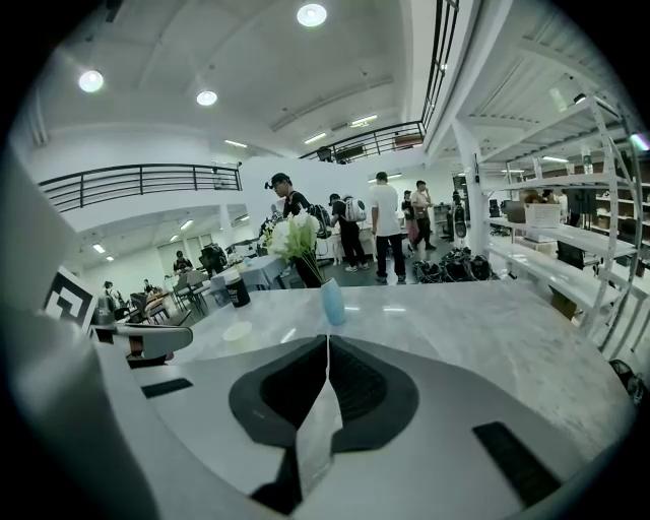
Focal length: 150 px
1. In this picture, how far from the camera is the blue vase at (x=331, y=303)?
0.37 m.
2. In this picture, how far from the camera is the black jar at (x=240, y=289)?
0.60 m.
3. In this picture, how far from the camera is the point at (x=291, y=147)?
5.05 m.
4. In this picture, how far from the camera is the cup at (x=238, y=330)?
0.31 m.
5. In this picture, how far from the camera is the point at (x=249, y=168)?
3.81 m.
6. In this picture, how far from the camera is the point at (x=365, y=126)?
4.16 m.
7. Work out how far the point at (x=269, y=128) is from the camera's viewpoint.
4.69 m.
